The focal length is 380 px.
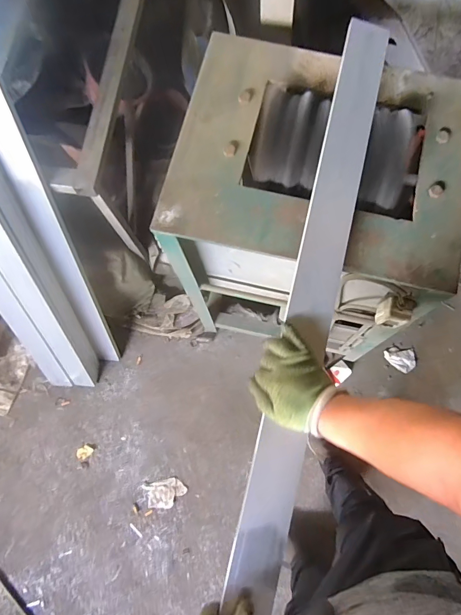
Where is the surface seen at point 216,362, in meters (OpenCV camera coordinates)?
(-0.046, 0.211, 1.415)

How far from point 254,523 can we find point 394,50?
1573 millimetres

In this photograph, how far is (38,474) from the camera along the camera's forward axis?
1.352 m

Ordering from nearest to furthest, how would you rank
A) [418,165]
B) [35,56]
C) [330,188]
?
[330,188], [418,165], [35,56]

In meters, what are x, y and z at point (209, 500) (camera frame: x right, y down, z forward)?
(-0.069, 0.681, 1.292)

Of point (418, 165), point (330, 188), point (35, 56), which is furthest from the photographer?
point (35, 56)

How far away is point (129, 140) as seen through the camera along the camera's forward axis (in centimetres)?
114.2

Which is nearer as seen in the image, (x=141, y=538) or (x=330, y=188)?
(x=330, y=188)

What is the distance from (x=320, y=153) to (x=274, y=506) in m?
0.641

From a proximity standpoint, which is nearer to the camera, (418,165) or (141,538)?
(418,165)

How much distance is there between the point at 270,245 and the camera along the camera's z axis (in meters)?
0.725

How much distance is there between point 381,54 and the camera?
2.437 ft

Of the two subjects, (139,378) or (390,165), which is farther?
(139,378)

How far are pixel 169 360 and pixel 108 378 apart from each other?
0.235 m

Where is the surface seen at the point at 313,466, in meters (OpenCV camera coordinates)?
(0.302, 0.578, 1.303)

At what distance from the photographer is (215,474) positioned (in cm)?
131.1

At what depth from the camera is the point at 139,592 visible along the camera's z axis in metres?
1.239

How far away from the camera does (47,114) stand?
4.503 feet

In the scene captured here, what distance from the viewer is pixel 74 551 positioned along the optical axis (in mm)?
1284

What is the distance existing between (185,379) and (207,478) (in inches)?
14.20

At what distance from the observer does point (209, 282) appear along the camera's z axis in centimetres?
107.1

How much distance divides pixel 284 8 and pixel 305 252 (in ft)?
2.112

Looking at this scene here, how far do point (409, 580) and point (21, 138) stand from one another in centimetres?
108.9
